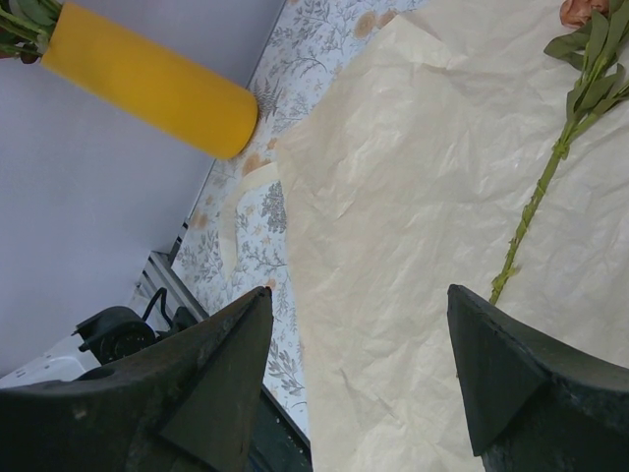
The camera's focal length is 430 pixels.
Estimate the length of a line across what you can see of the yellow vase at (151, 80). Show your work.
True size ≈ 10.0 cm
Edge pixels: (134, 114), (168, 50)
Size in pixels = √((168 - 134)² + (114 - 50)²) = 72 px
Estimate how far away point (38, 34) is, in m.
0.482
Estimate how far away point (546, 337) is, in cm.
9.5
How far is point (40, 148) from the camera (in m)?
0.662
